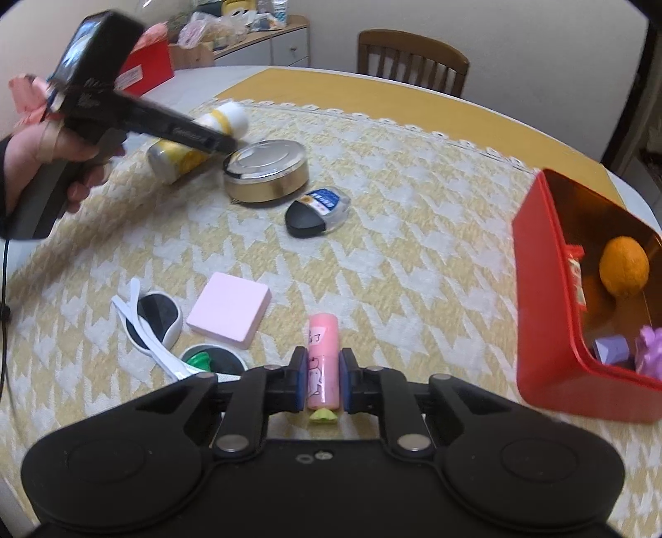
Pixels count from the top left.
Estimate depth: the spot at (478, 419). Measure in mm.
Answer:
61 mm
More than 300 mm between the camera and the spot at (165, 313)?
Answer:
no
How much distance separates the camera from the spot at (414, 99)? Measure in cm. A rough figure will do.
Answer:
40 cm
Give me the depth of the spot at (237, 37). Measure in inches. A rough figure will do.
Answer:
24 in
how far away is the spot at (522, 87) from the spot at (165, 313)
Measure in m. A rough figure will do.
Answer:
1.27 m
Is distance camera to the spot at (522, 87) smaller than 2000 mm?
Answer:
yes
